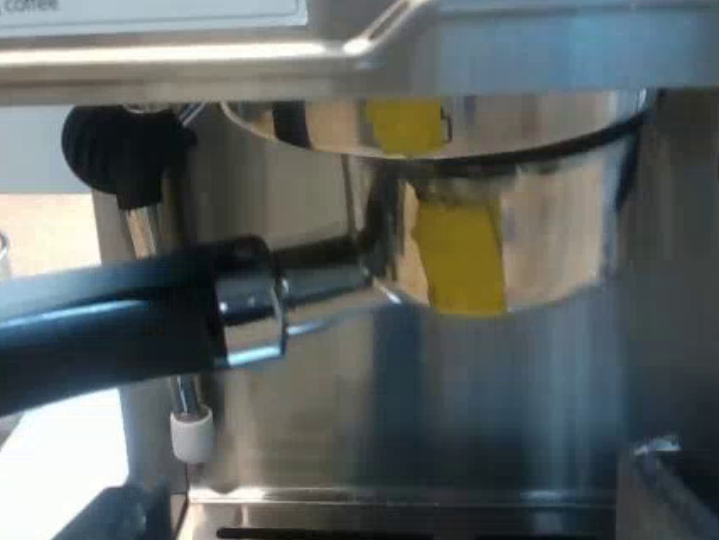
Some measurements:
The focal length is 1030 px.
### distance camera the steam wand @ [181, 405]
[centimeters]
31.1 cm

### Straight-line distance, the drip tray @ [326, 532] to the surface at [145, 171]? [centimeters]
12.4 cm

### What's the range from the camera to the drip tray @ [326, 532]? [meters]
0.315 m

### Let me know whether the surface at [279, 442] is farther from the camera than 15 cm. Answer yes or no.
Yes

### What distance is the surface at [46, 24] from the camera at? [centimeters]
15.0 cm

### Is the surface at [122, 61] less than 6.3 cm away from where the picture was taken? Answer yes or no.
No

